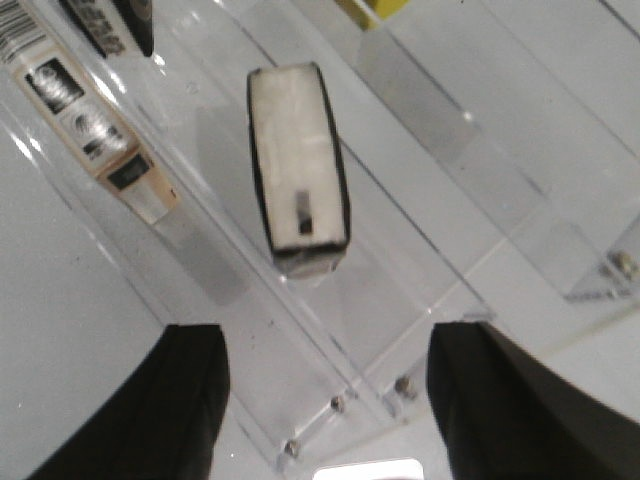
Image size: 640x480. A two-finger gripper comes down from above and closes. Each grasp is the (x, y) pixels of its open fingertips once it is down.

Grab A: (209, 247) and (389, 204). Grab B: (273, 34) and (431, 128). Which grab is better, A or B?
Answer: A

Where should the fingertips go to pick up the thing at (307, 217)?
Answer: [[220, 193], [363, 175]]

